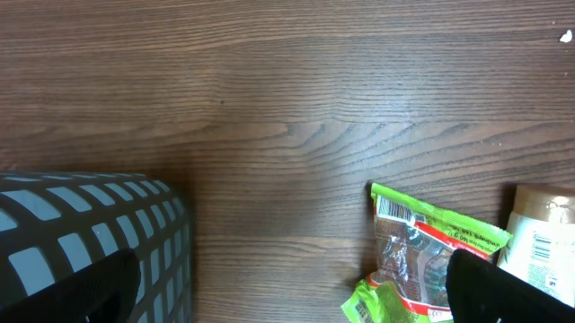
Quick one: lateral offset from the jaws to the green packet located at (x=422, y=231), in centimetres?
12.6 cm to the right
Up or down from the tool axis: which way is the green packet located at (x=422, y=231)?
Down
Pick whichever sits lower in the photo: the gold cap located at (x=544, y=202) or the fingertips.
The fingertips
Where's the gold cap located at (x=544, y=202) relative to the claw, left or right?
Right
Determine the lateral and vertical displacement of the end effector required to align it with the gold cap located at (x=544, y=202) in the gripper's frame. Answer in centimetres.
23.2 cm to the right; 7.6 cm down
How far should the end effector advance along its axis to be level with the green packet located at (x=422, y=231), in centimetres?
14.6 cm
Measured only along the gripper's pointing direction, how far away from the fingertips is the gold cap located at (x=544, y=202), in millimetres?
149 mm
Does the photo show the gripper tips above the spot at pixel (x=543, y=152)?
No
